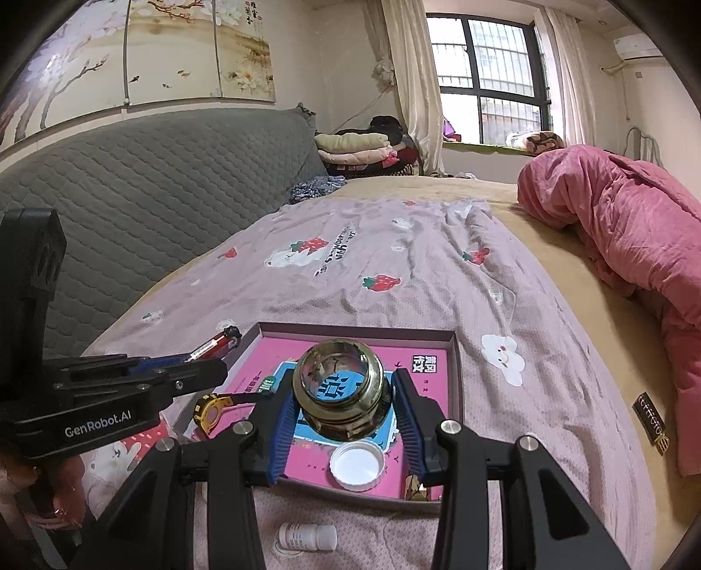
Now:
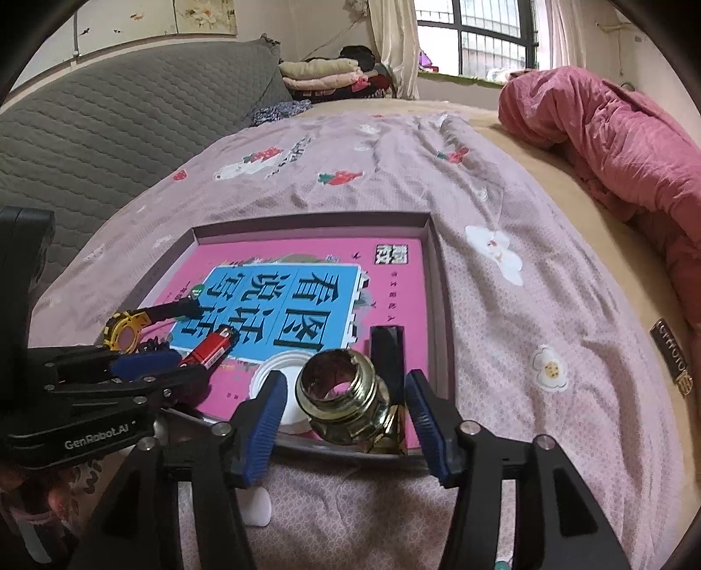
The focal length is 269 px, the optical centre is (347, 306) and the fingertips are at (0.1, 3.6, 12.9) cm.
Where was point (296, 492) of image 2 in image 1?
[356, 528]
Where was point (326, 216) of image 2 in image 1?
[373, 330]
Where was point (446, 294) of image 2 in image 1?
[462, 396]
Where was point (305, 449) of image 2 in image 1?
[360, 496]
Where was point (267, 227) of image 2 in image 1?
[326, 332]
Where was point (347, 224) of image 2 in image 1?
[390, 337]
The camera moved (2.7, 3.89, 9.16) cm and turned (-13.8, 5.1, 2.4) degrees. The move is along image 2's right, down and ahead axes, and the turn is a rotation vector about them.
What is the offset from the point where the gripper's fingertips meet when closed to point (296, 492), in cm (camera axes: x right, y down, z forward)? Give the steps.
In image 1: (356, 528)
Lens distortion: too large to triangulate
Estimated depth ≈ 12.6 cm
Right of the camera ≈ -3.0 cm
Down from the camera ≈ 10.7 cm
Offset = (right, down, depth) − fingertips = (-3.0, 10.7, 12.6) − (0.1, 3.6, 12.9) = (-3.1, 7.1, -0.3) cm
Between the fingers? no
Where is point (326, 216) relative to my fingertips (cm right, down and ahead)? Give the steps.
In image 1: (373, 330)
Lens distortion: too large to triangulate
Estimated depth ≈ 27.7 cm
Right of the camera ≈ -2.3 cm
Down from the camera ≈ -9.7 cm
Offset = (right, down, depth) − fingertips = (-2.3, -9.7, 27.7) − (0.1, 3.6, 12.9) = (-2.4, -13.3, 14.8) cm
Between the fingers? no
